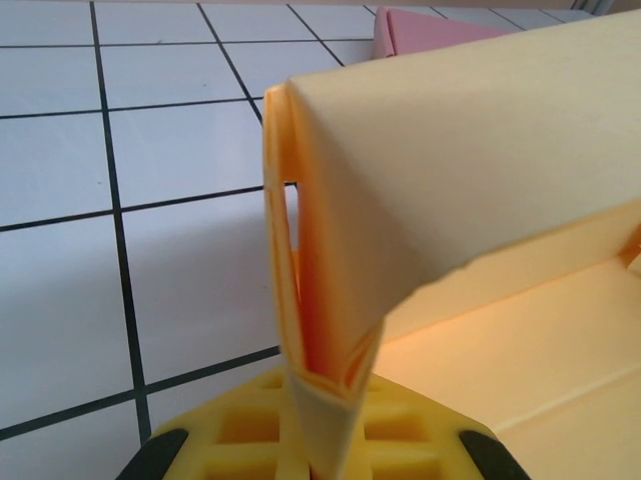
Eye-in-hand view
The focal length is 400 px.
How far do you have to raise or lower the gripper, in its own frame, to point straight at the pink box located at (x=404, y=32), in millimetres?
up by 83 millimetres
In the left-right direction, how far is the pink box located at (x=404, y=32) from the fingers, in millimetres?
right by 67 millimetres
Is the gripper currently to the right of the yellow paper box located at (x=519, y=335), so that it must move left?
no
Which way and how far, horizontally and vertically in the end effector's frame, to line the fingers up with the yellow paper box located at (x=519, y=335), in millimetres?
right by 76 millimetres and down by 28 millimetres
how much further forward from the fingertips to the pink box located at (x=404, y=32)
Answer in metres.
approx. 0.296 metres
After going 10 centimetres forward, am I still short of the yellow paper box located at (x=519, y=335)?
no
